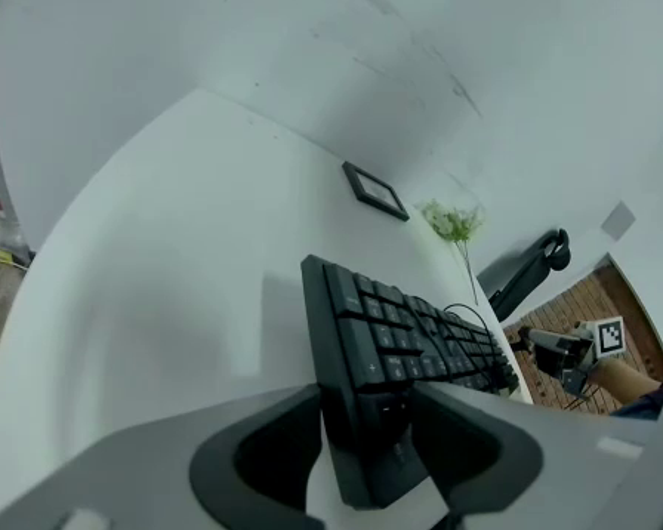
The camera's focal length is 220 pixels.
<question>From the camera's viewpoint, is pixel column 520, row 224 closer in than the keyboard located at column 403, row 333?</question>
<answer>No</answer>
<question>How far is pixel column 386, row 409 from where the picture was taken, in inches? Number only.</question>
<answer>3</answer>
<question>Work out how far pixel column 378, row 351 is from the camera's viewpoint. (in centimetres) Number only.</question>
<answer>11</answer>
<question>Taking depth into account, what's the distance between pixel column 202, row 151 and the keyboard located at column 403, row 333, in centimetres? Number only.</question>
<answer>30</answer>
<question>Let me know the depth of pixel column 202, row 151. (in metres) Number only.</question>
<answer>0.25</answer>
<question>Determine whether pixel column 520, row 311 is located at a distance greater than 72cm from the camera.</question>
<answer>Yes</answer>
